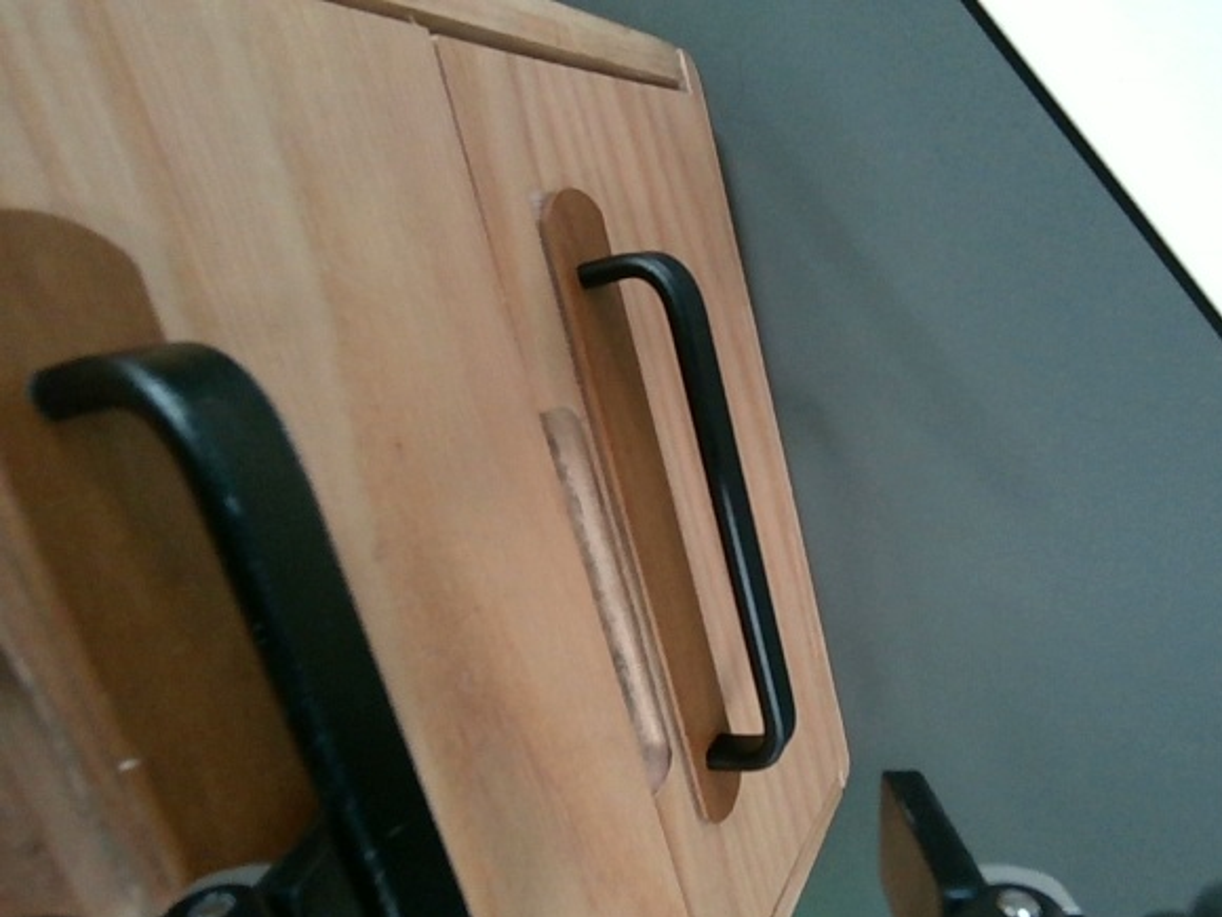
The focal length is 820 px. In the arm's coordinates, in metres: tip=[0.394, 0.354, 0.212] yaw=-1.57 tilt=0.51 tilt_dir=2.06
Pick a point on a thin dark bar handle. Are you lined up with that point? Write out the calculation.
Thin dark bar handle: at (232, 549)
Going straight down, the gripper lands at: (633, 785)
Gap right in the picture ≈ -0.023 m
Gap up in the picture ≈ 0.067 m
Picture right, in the arm's axes = (cos(yaw), sin(yaw)) = (cos(-1.57), sin(-1.57)) = (0.001, -1.000)
Picture up, in the arm's axes = (-sin(yaw), cos(yaw)) = (1.000, 0.001)
Move = gap right * picture right + gap up * picture up = -0.023 * (0.001, -1.000) + 0.067 * (1.000, 0.001) = (0.067, 0.023) m
Goal = tip + move = (0.394, 0.354) + (0.067, 0.023) = (0.461, 0.377) m
Distance to move = sqrt(0.067^2 + 0.023^2) = 0.071 m
Lined up (within 0.02 m)? 0.071 >= 0.02, so no
